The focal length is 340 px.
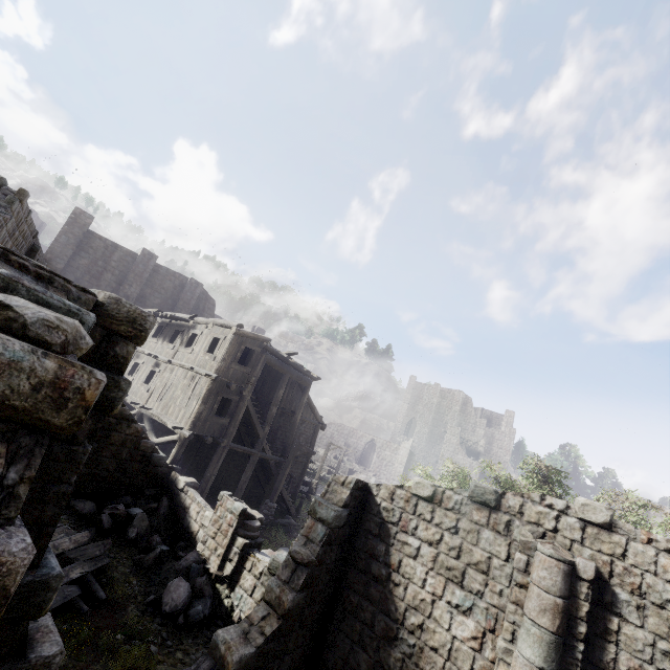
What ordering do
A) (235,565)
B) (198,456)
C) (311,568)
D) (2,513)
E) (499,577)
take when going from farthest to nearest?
1. (198,456)
2. (235,565)
3. (311,568)
4. (499,577)
5. (2,513)

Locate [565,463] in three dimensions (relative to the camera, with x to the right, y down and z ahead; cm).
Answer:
(4763, 2646, 6912)

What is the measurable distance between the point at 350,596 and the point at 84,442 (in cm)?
812

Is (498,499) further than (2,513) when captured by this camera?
Yes

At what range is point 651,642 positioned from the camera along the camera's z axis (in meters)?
6.03

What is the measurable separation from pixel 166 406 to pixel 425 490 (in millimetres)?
14006

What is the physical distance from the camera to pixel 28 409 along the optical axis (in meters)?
2.11

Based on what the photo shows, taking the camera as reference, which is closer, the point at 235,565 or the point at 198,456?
the point at 235,565

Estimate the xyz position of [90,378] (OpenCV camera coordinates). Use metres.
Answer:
(-1.72, 0.31, 2.35)

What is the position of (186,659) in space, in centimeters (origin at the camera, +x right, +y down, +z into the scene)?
(-359, 784, 811)

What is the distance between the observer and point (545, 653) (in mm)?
6219

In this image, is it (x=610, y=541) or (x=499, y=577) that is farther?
(x=499, y=577)

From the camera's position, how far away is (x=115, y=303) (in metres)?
4.30

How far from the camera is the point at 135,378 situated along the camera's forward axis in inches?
811

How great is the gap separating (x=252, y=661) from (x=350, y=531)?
11.6 ft

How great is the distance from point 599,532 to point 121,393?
932 centimetres

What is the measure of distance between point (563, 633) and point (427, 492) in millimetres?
3505

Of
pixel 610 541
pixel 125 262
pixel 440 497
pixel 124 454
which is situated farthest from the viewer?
pixel 125 262

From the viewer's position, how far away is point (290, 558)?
8.43 m

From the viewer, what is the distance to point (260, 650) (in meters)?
7.07

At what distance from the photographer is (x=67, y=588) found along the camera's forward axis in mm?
8125

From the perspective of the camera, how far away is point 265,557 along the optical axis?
1108 centimetres

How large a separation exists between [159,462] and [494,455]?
59.9m
